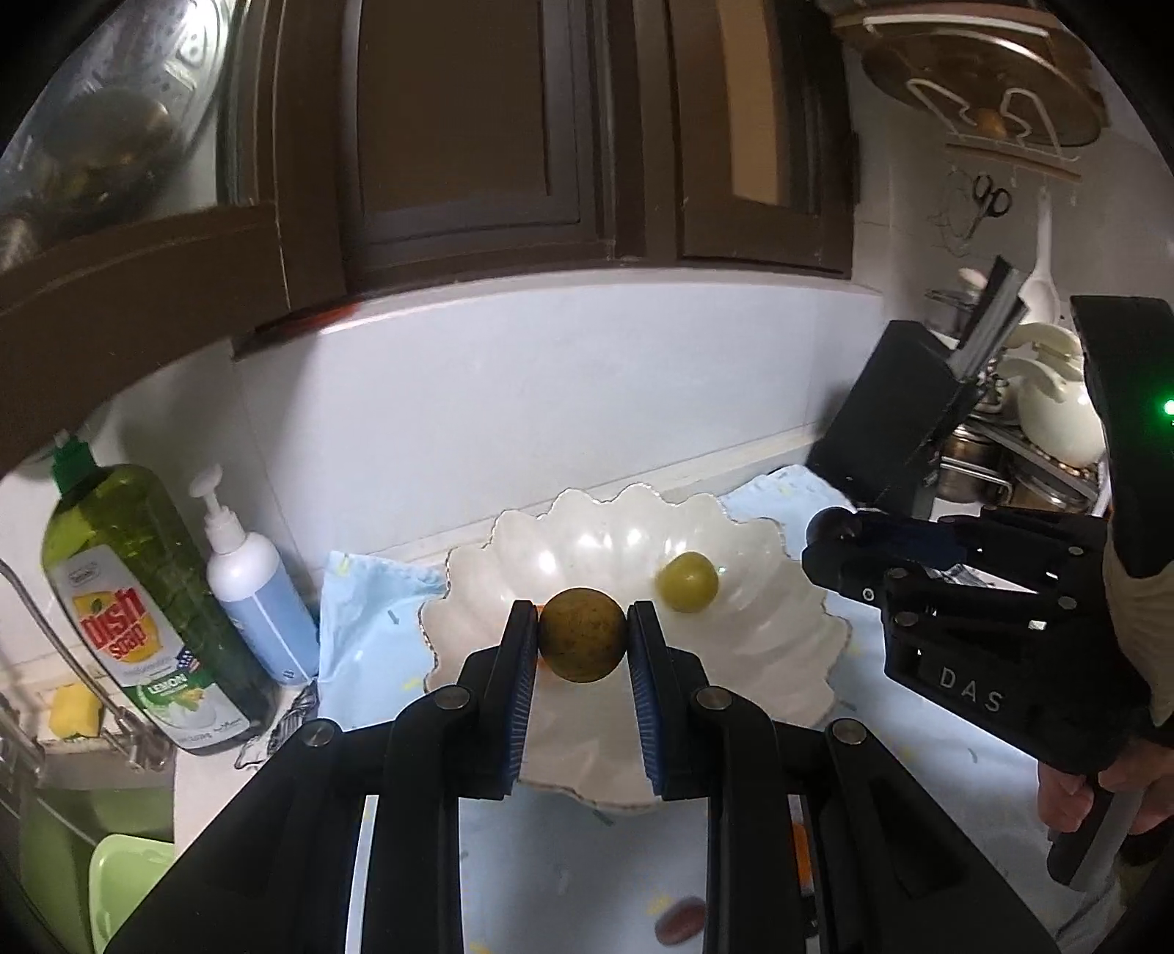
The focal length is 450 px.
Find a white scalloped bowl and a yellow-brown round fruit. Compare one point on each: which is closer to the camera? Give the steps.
White scalloped bowl: at (768, 641), depth: about 30.3 cm
Yellow-brown round fruit: at (580, 624), depth: about 11.3 cm
Compare the depths: 11.3 < 30.3
Closer to the camera: yellow-brown round fruit
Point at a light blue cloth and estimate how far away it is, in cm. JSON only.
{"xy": [376, 660], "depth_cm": 31.7}
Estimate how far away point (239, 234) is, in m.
0.156
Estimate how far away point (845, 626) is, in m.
0.246
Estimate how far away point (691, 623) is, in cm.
34.1
